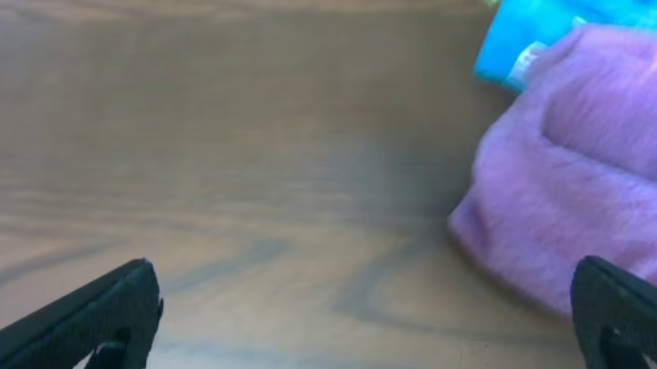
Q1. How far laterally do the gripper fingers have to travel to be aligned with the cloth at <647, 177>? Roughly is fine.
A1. Roughly 6 in to the right for the cloth at <647, 177>.

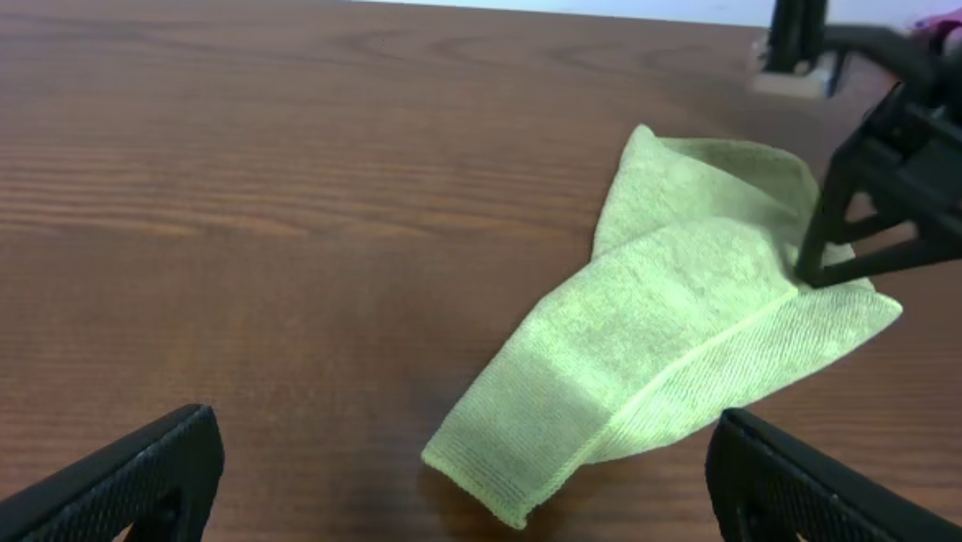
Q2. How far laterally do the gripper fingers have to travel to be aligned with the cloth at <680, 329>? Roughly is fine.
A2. Roughly 5 in to the right for the cloth at <680, 329>.

